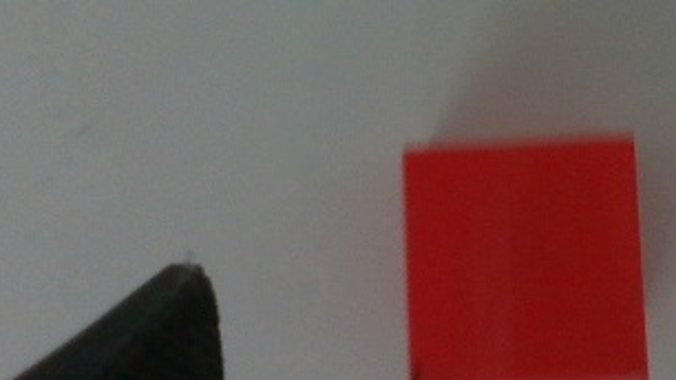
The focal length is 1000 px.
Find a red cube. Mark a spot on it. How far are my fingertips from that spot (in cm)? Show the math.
Where the fingertips would meet: pixel (522, 343), depth ≈ 11.9 cm
Red cube: pixel (522, 208), depth ≈ 21.4 cm
Ahead = object depth - fingertip depth = 21.4 - 11.9 = 9.5 cm
Right of the fingertips ≈ 0.5 cm
Down from the fingertips ≈ -0.3 cm
Distance = sqrt(ahead^2 + right^2 + down^2) = sqrt(9.5^2 + 0.5^2 + (-0.3)^2) = 9.5 cm
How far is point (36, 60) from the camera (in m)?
0.275
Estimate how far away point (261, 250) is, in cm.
26.9
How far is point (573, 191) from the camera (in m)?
0.214
